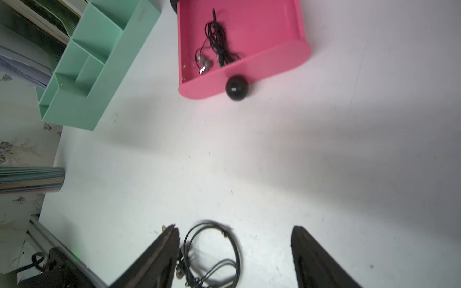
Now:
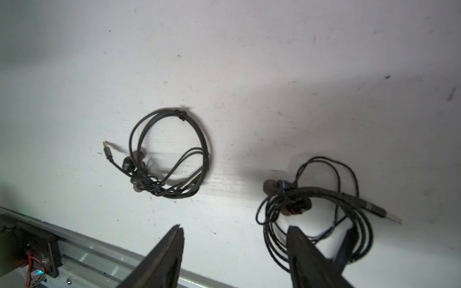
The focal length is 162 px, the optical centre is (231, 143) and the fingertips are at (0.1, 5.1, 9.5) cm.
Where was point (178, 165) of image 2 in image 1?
[215, 270]
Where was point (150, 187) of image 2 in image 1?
[191, 283]
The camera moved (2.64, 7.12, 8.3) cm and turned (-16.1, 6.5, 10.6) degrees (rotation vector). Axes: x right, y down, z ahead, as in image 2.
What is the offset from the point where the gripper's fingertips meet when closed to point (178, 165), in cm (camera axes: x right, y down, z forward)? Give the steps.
Match in image 1: (215, 270)
Lens distortion: small, but non-square pixels can throw off triangulation
Estimated depth ~ 15.0 cm
Right of the camera = (x - centre x) * depth / focal length = (178 - 231) * 15.0 / 162 = -4.9 cm
Down from the camera = (y - centre y) * depth / focal length = (165 - 143) * 15.0 / 162 = 2.0 cm
Offset = (right, down, depth) - fingertips = (-4.9, 2.0, 15.0) - (0.1, 5.1, 9.5) = (-5.0, -3.1, 5.5) cm
Between the fingers? no
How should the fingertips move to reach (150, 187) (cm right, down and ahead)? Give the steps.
Match in image 1: (191, 283)
Lens distortion: small
Without the rotation = (191, 283) rotated by (16.1, -6.5, -10.6) degrees = (199, 225)
Shift in x = 199 - 150 = 49 px
Pixels from centre = 199 - 231 = -32 px
Depth = (focal length * move right - pixels from centre * move ahead) / shift = (162 * 2.64 - (-32) * 8.3) / 49 = (427.68 - (-265.6)) / 49 = 693.28 / 49 = 14.1 cm
Right of the camera ~ -7.1 cm
Down from the camera ~ 3.7 cm
Offset = (right, down, depth) - fingertips = (-7.1, 3.7, 14.1) - (0.1, 5.1, 9.5) = (-7.2, -1.4, 4.6) cm
Between the fingers? no
